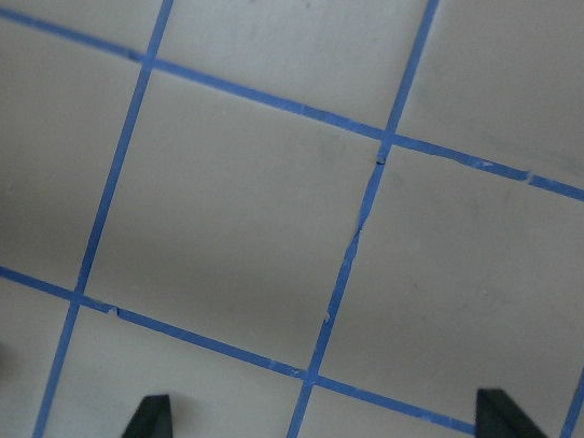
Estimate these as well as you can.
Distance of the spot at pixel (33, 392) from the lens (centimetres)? about 49.0 centimeters
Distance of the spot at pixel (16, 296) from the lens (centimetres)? about 49.0 centimeters
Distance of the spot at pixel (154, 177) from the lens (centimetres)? about 48.2 centimeters
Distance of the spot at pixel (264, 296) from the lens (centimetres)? about 47.7 centimeters
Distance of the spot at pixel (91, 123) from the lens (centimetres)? about 48.5 centimeters
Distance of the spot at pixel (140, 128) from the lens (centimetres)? about 48.2 centimeters
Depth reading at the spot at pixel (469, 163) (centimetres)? about 46.5 centimeters
